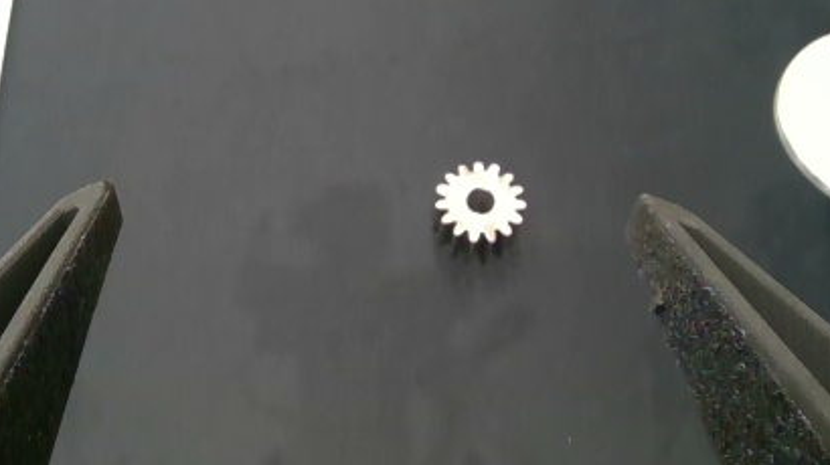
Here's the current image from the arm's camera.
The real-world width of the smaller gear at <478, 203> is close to 5.0 cm.
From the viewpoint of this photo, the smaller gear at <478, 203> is 38.8 cm away.
